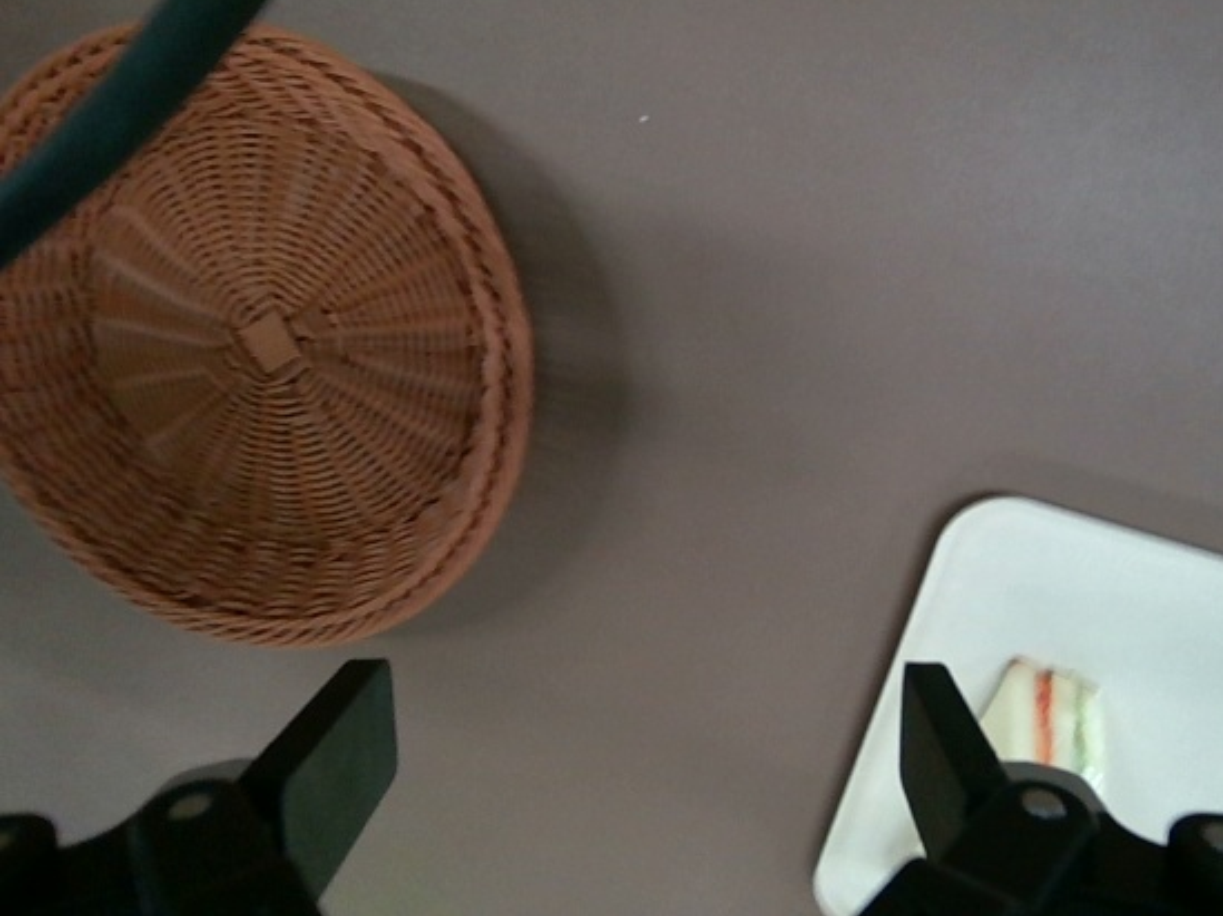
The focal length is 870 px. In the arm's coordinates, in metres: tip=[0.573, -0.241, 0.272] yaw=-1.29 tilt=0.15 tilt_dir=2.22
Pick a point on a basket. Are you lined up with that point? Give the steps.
Basket: at (270, 362)
Spot straight below the gripper: (765, 385)
Error right in the image ≈ -0.250 m
Error up in the image ≈ 0.009 m
Image right, in the arm's axes = (cos(yaw), sin(yaw)) = (cos(-1.29), sin(-1.29)) = (0.277, -0.961)
Image up, in the arm's axes = (-sin(yaw), cos(yaw)) = (0.961, 0.277)
Move = error right × image right + error up × image up = -0.250 × (0.277, -0.961) + 0.009 × (0.961, 0.277) = (-0.061, 0.243) m
Target = tip + move = (0.573, -0.241) + (-0.061, 0.243) = (0.512, 0.002) m
Length of the move = √((-0.061)² + 0.243²) = 0.251 m
Lined up (within 0.02 m)? 0.251 ≥ 0.02, so no
